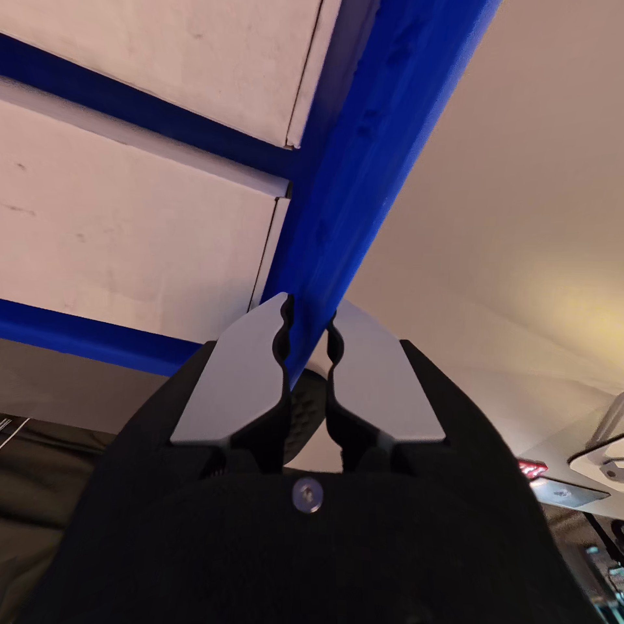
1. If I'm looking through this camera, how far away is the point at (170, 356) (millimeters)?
193
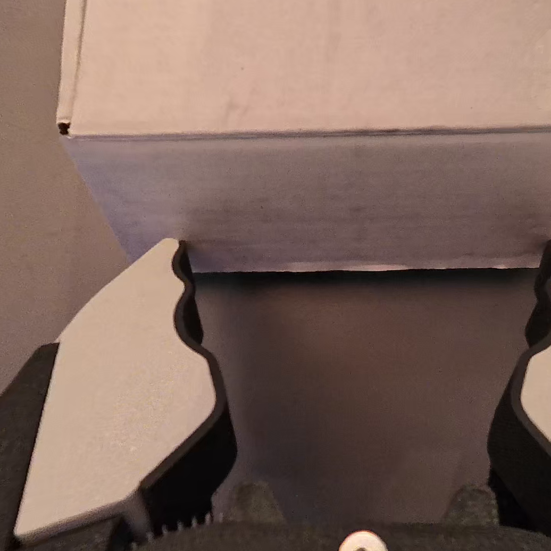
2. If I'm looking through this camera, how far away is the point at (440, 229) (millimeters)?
124
